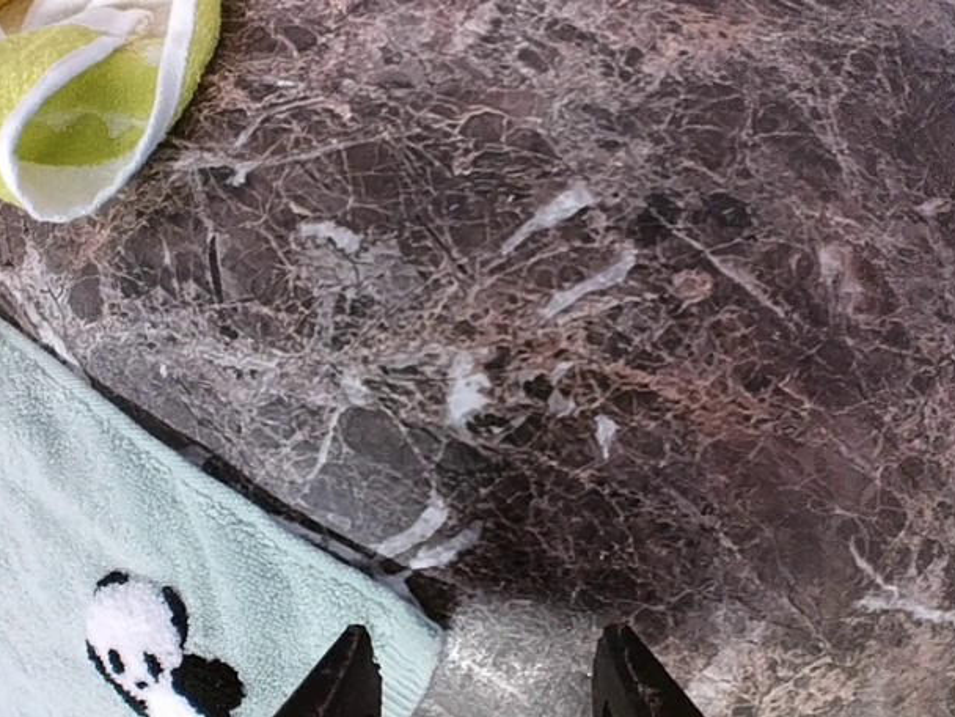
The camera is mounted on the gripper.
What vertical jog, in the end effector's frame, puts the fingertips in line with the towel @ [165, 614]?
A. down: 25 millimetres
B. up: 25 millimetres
A
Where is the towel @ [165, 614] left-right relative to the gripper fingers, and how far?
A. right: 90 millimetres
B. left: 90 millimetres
B
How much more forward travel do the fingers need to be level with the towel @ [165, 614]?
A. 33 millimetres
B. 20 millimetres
B
